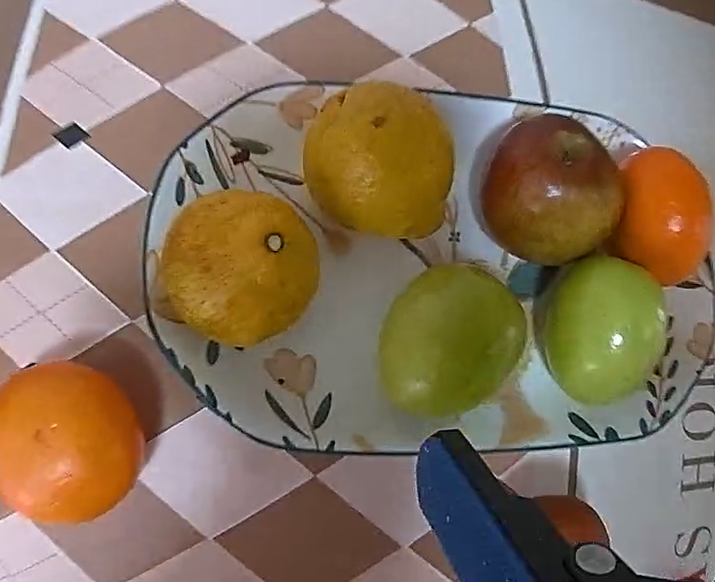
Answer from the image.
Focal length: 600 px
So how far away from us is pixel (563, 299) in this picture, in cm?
23 centimeters

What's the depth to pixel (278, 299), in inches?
8 inches

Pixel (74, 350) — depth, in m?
0.23 meters

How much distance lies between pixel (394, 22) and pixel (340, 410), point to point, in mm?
205 millimeters

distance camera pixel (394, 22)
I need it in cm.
30 centimeters

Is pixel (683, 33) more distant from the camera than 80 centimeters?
no

